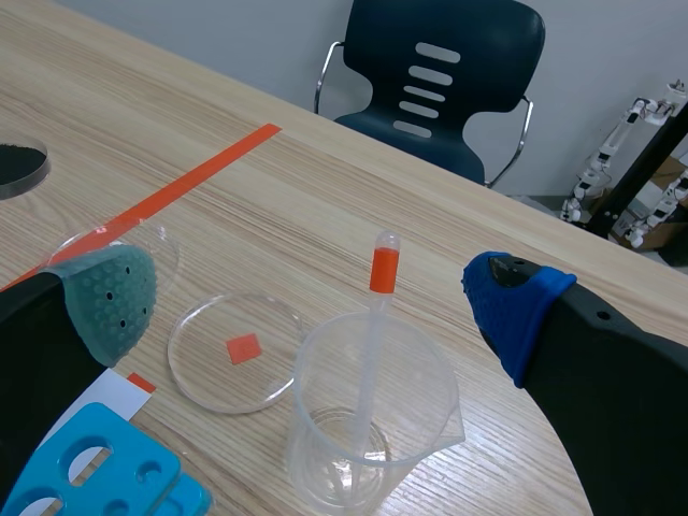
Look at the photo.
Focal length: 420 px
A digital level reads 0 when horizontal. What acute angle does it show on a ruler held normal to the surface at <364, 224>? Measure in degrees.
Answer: 90 degrees.
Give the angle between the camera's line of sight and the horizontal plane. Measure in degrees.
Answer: 45 degrees.
